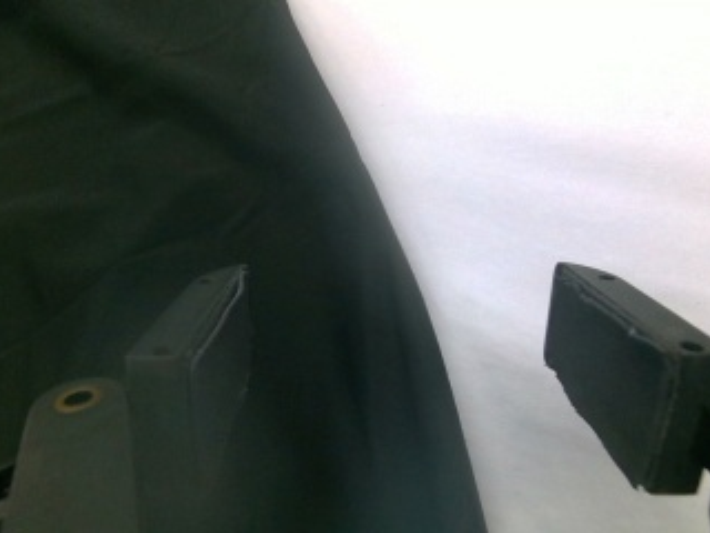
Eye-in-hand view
* **viewer distance to the cloth at (112, 167):** 17.9 cm
* **sensor-to-surface at (200, 207) distance:** 16.4 cm
* **the surface at (597, 294) camera distance:** 8.3 cm
* **the surface at (489, 156) depth from viewpoint:** 16.4 cm
* **range to the surface at (489, 409):** 12.8 cm
* **nearer item, the surface at (89, 203) vs the surface at (65, 81):** The surface at (89, 203)
